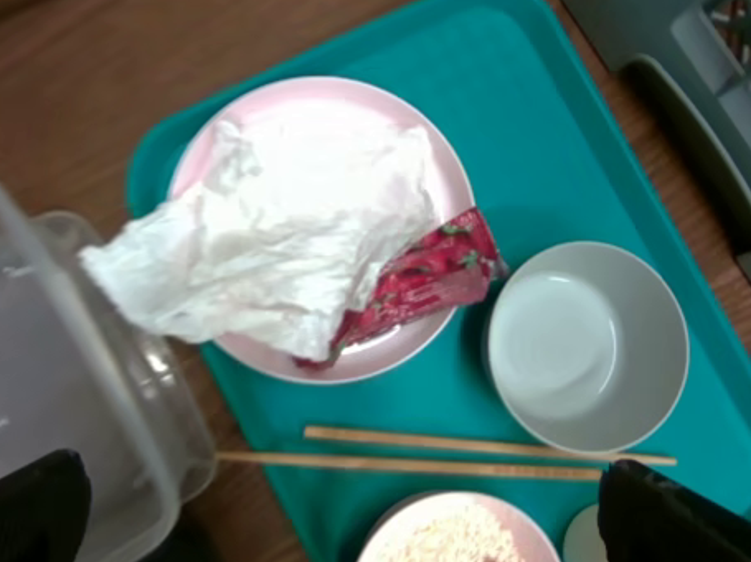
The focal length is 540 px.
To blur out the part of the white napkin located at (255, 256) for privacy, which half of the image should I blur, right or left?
Left

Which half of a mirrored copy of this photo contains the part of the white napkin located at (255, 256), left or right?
Right

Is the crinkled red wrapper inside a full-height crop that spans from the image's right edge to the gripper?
Yes

